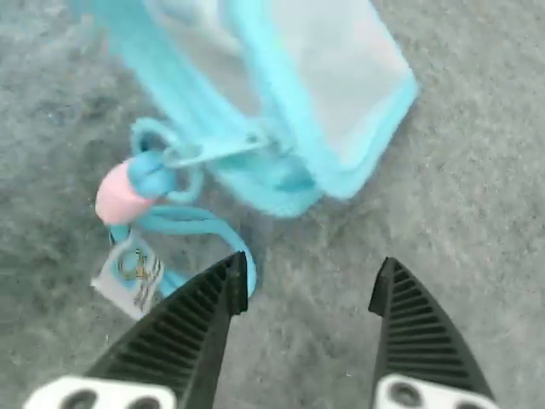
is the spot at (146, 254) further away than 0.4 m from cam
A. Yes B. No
B

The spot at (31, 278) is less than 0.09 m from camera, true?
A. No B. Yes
A

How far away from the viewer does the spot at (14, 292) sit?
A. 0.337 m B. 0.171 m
B

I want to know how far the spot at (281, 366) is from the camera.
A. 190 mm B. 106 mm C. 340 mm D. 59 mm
A

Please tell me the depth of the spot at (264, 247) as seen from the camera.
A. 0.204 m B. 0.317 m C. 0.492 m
A

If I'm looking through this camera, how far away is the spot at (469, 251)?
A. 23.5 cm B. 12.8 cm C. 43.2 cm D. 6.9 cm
A

